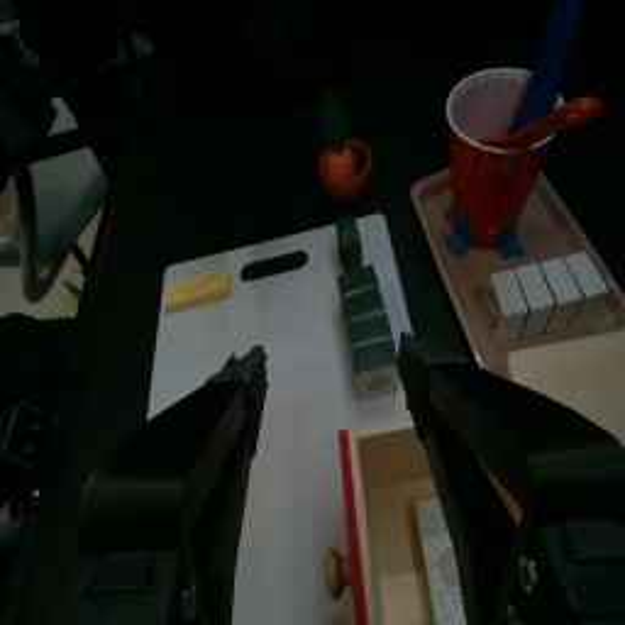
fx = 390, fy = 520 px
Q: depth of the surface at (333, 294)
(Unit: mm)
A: approx. 417 mm
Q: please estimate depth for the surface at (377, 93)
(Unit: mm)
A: approx. 603 mm
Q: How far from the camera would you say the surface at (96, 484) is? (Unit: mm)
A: approx. 72 mm
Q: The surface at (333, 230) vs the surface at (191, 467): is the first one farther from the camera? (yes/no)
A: yes
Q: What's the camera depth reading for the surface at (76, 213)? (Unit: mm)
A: approx. 798 mm
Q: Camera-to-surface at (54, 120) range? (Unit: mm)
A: approx. 620 mm
